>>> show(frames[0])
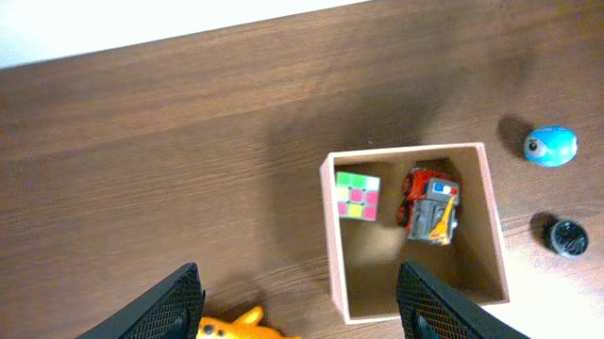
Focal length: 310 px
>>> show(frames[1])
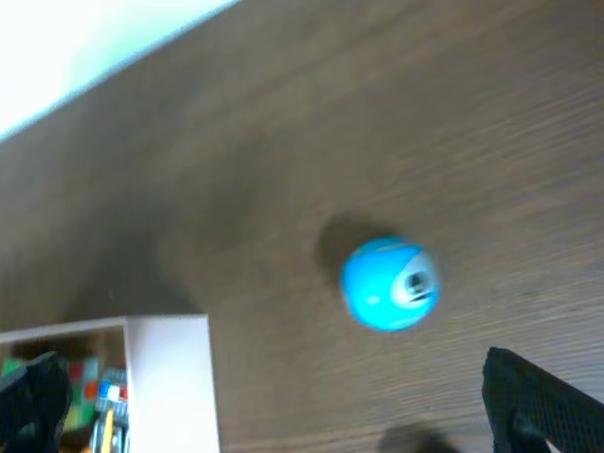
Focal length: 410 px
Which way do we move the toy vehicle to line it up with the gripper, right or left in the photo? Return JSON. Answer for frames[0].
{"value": "left"}
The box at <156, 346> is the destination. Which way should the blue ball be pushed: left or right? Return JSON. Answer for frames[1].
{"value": "left"}
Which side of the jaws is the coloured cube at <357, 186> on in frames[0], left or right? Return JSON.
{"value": "right"}
